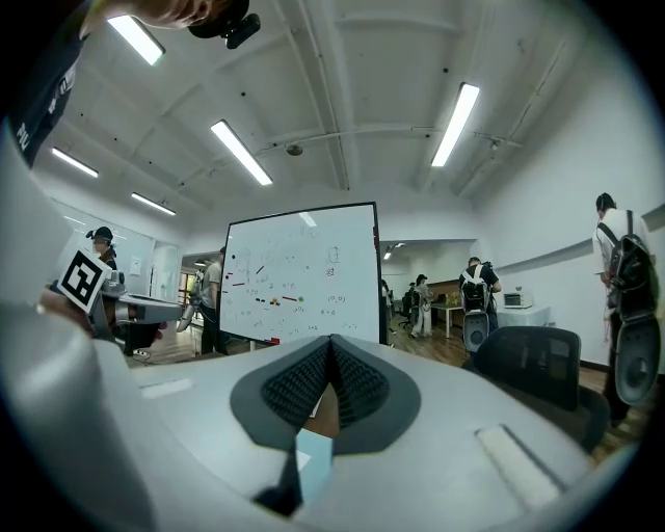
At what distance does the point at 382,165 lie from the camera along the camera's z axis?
106.76 inches

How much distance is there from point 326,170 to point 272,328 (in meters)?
3.062

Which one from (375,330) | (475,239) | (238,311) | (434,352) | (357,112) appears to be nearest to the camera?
(375,330)

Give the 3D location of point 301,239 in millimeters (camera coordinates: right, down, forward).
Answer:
(-203, -120, 1011)

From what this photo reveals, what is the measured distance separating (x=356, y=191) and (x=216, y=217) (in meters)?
3.834

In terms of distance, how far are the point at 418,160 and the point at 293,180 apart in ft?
8.579

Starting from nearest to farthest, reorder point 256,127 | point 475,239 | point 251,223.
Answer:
point 251,223 → point 256,127 → point 475,239

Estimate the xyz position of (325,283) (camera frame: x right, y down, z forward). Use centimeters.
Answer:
(-4.2, 14.9, 91.1)

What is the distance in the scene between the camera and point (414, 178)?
2913 millimetres

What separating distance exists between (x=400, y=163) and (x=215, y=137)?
3.472 meters

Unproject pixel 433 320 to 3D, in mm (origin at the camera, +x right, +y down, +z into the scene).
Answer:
(3378, 2104, 4525)

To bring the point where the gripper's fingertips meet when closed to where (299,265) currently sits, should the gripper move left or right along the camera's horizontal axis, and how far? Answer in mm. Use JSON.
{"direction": "left", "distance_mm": 202}

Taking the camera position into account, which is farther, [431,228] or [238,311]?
[431,228]

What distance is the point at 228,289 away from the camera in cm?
107.8

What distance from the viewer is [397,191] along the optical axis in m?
3.072

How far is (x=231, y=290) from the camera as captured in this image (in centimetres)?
106.7

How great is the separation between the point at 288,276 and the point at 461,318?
441.0 centimetres

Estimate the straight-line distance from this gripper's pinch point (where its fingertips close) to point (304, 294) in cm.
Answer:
85.2

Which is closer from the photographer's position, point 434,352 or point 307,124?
point 307,124

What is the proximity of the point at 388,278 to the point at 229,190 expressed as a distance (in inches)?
210.47

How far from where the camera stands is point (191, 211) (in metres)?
4.100

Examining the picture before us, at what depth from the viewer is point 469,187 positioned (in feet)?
8.111

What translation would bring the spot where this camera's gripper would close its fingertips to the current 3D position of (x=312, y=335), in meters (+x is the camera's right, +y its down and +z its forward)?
(-0.114, 0.400, 0.754)

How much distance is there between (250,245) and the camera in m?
1.104

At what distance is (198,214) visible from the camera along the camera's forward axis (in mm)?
3979

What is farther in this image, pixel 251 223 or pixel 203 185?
pixel 203 185

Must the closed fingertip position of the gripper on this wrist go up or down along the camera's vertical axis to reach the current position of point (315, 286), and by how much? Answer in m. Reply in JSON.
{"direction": "down", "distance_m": 0.117}
